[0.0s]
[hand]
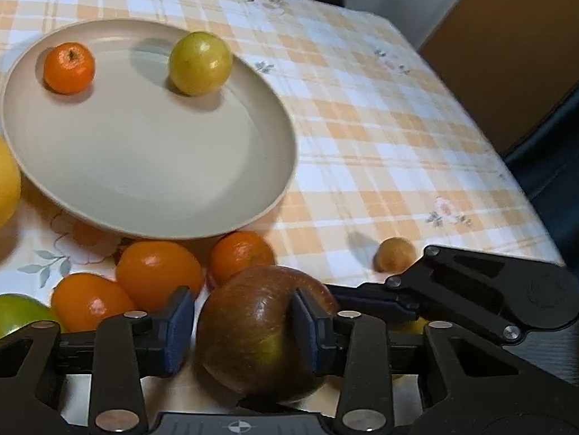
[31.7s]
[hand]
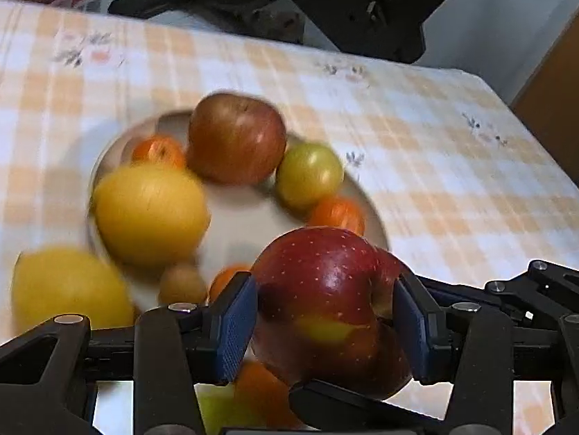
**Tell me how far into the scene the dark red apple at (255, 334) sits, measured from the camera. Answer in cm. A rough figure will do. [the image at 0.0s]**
Roughly 14 centimetres from the viewpoint.

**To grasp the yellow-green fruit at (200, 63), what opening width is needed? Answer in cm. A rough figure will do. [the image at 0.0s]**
5 centimetres, roughly.

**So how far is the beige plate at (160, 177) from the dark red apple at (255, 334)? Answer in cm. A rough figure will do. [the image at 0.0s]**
Best guess: 14 centimetres.

